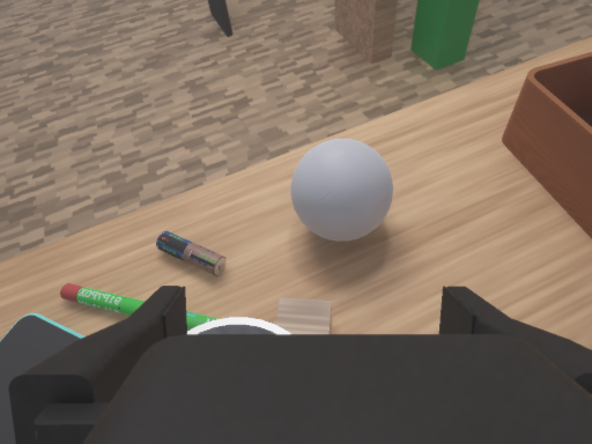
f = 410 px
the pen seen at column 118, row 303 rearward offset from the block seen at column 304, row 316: 0.036 meters
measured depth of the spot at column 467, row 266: 0.269 meters
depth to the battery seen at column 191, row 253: 0.277 meters
